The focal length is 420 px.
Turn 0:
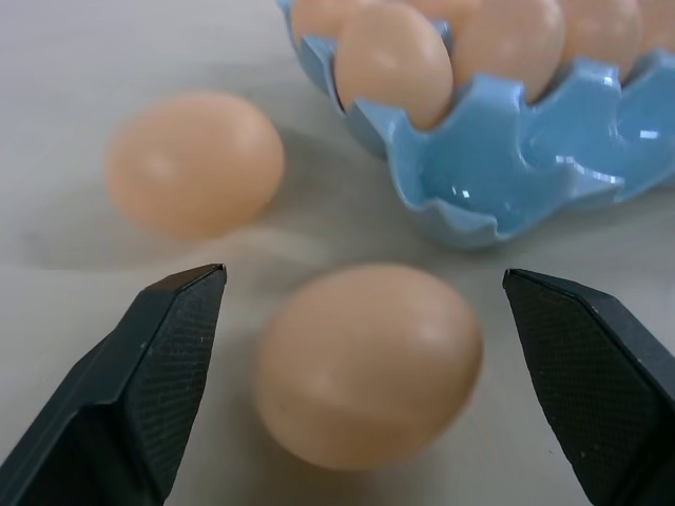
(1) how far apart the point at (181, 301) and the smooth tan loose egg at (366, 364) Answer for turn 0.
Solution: approximately 3.6 cm
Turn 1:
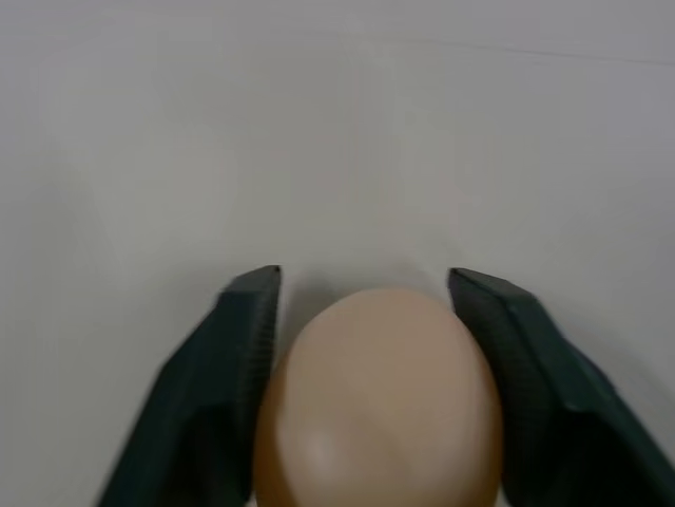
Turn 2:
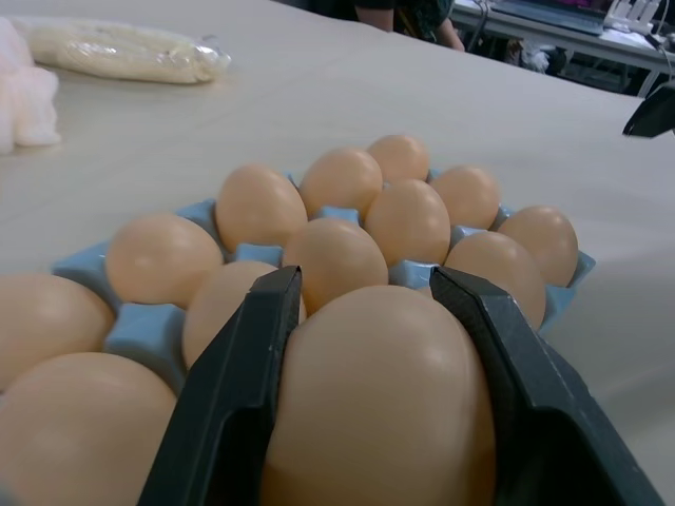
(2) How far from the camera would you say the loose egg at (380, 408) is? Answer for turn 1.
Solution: approximately 6.3 cm
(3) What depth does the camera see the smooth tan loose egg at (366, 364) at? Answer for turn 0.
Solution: approximately 7.9 cm
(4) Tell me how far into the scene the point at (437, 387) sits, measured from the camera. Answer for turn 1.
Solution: approximately 6.5 cm
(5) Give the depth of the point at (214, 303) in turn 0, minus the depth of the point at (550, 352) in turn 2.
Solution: 2.9 cm
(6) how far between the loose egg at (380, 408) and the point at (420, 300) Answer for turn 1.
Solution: approximately 2.4 cm
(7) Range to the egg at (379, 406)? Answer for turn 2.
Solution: approximately 6.2 cm
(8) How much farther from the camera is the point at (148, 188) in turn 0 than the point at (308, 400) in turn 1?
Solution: 4.7 cm
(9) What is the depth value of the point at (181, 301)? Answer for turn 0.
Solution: approximately 7.5 cm
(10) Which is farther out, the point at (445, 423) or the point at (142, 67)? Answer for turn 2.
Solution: the point at (142, 67)
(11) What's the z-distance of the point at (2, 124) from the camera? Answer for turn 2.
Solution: approximately 24.3 cm
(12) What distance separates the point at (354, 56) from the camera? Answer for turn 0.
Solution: approximately 13.9 cm
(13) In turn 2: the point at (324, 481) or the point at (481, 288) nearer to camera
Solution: the point at (324, 481)
